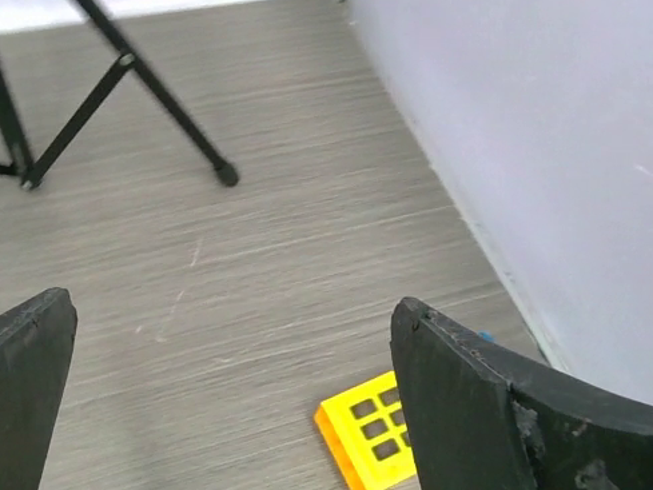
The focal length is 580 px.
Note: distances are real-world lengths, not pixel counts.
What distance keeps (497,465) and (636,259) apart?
1.206ft

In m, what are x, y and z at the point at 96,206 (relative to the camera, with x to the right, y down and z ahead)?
(-0.196, -0.033, 0.470)

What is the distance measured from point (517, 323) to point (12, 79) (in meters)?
0.515

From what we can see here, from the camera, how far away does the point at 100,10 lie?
1.117 ft

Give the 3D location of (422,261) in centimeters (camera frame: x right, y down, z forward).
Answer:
(7.8, 1.3, 50.3)

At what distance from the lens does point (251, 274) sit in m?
0.464

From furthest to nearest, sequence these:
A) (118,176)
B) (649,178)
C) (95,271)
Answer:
(118,176), (95,271), (649,178)

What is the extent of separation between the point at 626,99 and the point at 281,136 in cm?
28.1

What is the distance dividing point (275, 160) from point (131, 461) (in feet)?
0.946

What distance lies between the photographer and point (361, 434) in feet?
1.242

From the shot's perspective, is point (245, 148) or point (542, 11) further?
point (245, 148)

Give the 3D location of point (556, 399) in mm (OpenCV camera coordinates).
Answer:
(32, 22, 86)

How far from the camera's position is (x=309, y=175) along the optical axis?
532 mm

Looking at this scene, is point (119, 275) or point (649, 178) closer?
point (649, 178)

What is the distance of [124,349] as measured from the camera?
1.341 feet

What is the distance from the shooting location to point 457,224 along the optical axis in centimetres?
53.2

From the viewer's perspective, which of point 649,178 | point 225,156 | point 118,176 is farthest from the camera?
point 225,156

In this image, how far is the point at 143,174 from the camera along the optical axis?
49.7 cm

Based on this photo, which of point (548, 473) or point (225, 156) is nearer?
point (548, 473)

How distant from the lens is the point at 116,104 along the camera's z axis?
536mm

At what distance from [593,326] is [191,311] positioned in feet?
0.982

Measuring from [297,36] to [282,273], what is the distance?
304 mm

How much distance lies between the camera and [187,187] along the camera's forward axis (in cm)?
49.9
